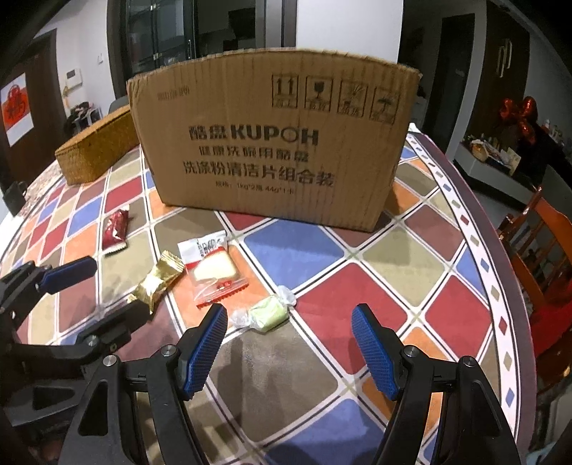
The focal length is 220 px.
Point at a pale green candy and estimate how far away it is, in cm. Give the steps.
Position in the image: (267, 313)
Opposite edges: (259, 301), (275, 326)
Size in pixels = √((275 - 259)² + (326 - 301)²) = 30 px
True size ≈ 2.0 cm
Distance from the camera = focal length · true size / size in pixels = 220 · 2.0 / 30 = 14.7 cm
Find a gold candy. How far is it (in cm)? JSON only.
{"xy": [169, 267], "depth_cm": 16.2}
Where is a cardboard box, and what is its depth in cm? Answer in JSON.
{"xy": [295, 134], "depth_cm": 13.8}
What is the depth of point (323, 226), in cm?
20.5
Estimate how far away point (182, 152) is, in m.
0.162
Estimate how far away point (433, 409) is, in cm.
9.6
